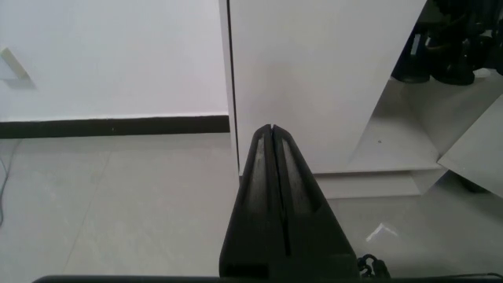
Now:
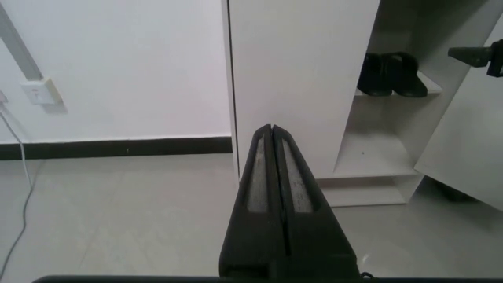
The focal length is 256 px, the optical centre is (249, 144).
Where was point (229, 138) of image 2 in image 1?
[227, 119]
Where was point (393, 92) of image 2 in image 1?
[431, 78]
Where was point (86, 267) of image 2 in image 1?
[72, 266]
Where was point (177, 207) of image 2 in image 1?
[170, 196]
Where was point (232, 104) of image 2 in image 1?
[231, 95]
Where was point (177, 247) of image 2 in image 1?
[171, 243]
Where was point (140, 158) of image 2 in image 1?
[127, 138]
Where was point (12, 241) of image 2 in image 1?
out of view
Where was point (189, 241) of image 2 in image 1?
[185, 237]
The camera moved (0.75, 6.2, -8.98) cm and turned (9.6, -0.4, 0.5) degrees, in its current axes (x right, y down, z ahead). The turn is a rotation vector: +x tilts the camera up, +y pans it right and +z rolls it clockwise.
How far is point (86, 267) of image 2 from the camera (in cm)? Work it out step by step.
Same point in image 1: (72, 266)
Lens distortion: small
Corrected for the turn = (72, 266) rotated by (-9.6, 0.4, -0.5) degrees = (58, 325)
Shift in y = 325 - 267 = 58 px
Pixels from centre = 325 - 144 = 181 px
Depth = (focal length * move down - pixels from centre * move ahead) / shift = (256 * 6.2 - 181 * (-8.98)) / 58 = (1587.2 - (-1625.38)) / 58 = 3212.58 / 58 = 55.4 cm
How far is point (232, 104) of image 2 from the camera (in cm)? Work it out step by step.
Same point in image 1: (231, 95)
Lens distortion: small
Corrected for the turn = (231, 95) rotated by (-9.6, 0.4, -0.5) degrees = (233, 139)
Shift in y = 139 - 104 = 35 px
Pixels from centre = 139 - 144 = -5 px
Depth = (focal length * move down - pixels from centre * move ahead) / shift = (256 * 6.2 - (-5) * (-8.98)) / 35 = (1587.2 - 44.9) / 35 = 1542.3 / 35 = 44.1 cm
